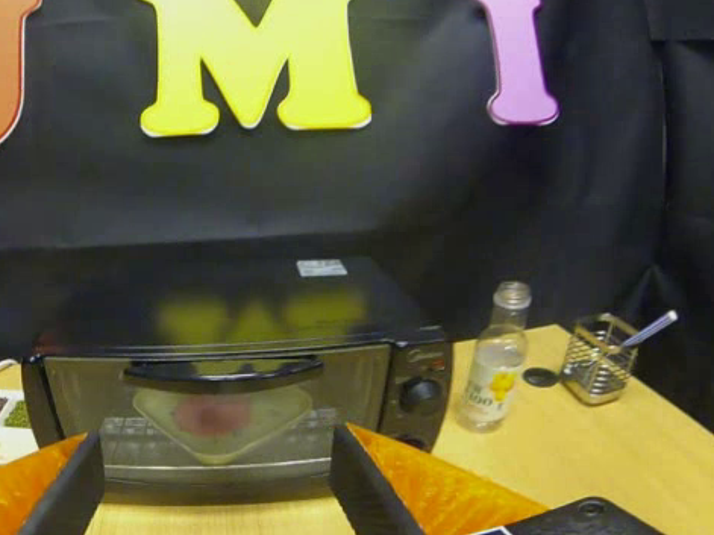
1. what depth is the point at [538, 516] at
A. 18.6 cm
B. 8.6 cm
B
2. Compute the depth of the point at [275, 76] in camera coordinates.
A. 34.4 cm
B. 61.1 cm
B
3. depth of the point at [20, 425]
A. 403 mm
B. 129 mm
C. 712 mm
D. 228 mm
A
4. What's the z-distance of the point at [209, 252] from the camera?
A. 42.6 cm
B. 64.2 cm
B
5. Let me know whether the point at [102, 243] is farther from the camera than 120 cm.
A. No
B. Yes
A
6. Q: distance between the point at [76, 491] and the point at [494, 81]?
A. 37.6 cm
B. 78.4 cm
B
